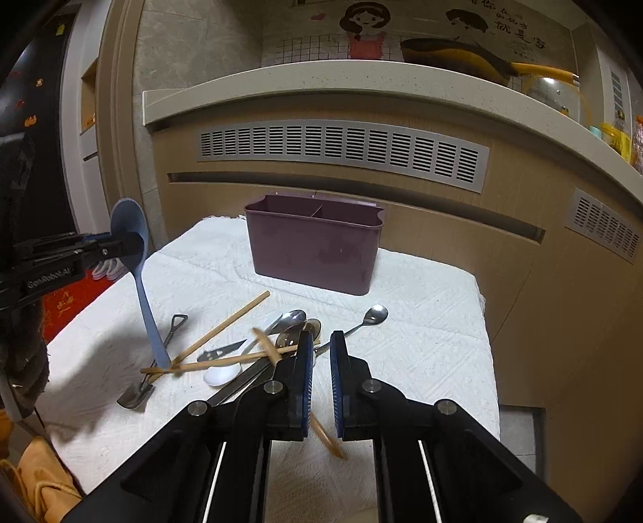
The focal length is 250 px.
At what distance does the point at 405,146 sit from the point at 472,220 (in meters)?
0.167

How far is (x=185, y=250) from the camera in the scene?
0.417m

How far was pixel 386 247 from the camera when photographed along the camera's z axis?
0.433 meters

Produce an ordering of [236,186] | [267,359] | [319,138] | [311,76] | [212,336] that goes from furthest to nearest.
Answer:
[236,186], [319,138], [311,76], [212,336], [267,359]

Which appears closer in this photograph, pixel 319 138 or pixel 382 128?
pixel 382 128

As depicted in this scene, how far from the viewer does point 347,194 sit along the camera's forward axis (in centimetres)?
41.5

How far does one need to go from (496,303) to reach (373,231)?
330 millimetres

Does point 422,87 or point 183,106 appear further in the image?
point 183,106

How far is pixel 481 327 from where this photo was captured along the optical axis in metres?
0.275

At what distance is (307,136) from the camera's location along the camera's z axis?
37.9cm

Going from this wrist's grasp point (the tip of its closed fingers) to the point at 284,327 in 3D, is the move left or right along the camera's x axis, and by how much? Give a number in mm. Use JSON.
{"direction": "left", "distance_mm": 41}

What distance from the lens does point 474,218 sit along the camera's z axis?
13.86 inches

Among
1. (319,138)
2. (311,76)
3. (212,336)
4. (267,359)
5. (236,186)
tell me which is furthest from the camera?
(236,186)

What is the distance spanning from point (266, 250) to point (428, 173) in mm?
274

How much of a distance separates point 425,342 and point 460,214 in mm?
233

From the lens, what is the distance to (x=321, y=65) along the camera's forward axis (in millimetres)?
283

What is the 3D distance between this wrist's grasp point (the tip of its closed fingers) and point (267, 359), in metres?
0.127

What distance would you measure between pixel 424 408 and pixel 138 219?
226mm

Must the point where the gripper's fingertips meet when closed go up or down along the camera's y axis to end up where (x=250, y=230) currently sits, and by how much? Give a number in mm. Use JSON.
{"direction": "up", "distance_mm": 93}

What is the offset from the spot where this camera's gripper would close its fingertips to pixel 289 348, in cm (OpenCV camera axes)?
(-3.2, 4.0, 11.1)

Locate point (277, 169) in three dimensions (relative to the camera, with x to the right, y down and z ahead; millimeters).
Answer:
(-80, -193, 432)

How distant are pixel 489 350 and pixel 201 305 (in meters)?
0.376

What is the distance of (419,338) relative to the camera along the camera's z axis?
265mm

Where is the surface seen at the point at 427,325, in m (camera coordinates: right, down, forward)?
(0.133, 0.066, 0.283)

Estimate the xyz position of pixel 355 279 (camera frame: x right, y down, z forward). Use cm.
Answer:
(4.5, 0.9, 31.7)

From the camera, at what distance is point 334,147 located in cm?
37.4

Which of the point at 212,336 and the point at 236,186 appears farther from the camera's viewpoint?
the point at 236,186
